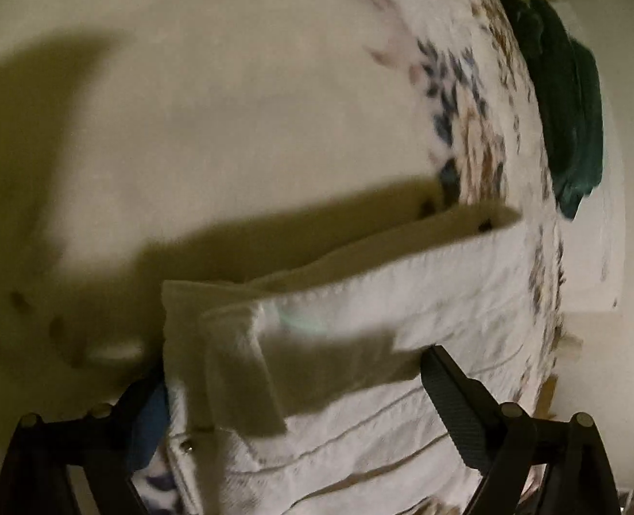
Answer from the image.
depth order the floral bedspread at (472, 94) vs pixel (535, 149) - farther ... Pixel (535, 149).
